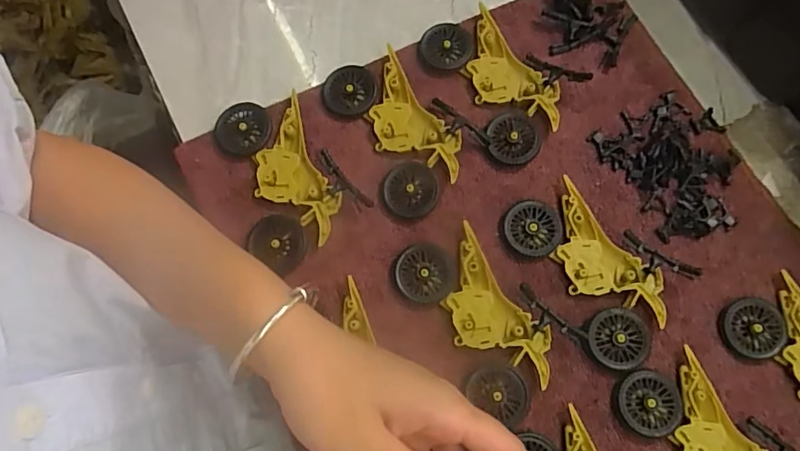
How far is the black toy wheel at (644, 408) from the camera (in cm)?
31.2
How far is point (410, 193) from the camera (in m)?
0.341
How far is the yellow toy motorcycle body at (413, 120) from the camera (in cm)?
35.7
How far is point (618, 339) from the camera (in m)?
0.318
